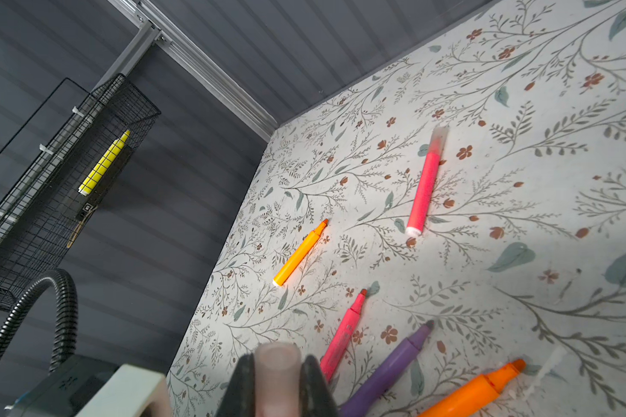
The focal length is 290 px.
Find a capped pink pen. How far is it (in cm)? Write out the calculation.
Location: (425, 185)
Edge pixels: (412, 237), (442, 126)
Span in the image = sqrt((442 - 412)**2 + (237 - 126)**2) = 115 px
Real span ~ 13.6 cm
Depth = focal length * real span / span in the image = 290 * 13.6 / 115 = 34.3 cm
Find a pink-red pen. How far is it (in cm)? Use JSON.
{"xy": [346, 335], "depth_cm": 30.2}
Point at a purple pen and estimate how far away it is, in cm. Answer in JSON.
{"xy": [389, 375], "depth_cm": 25.0}
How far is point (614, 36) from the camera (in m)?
0.26
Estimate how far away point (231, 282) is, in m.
0.56
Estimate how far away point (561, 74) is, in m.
0.28
